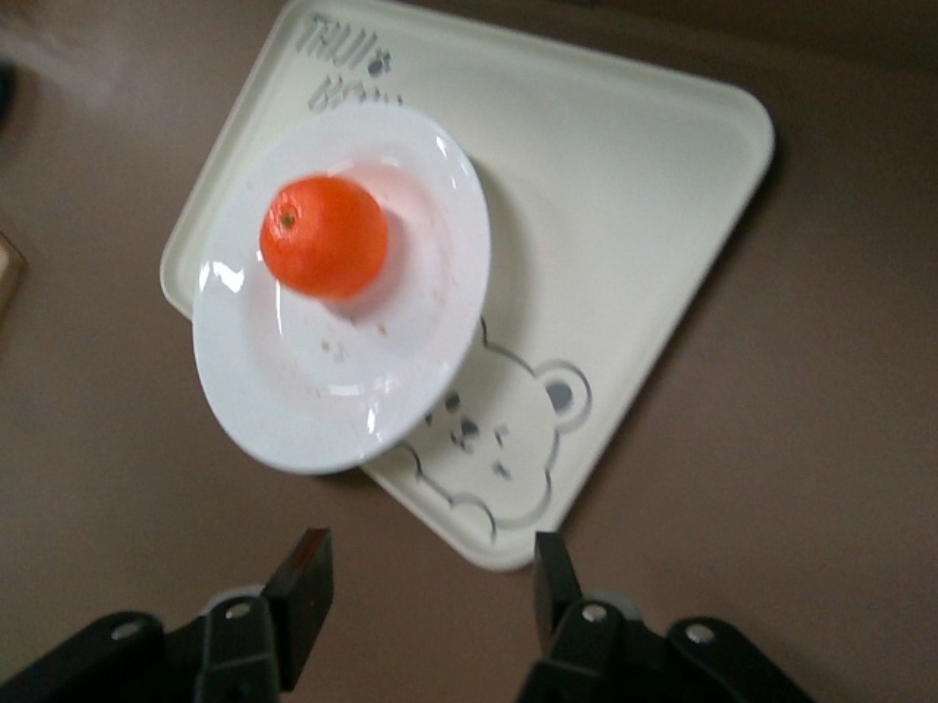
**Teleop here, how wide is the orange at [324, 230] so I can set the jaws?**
Around 70 mm.

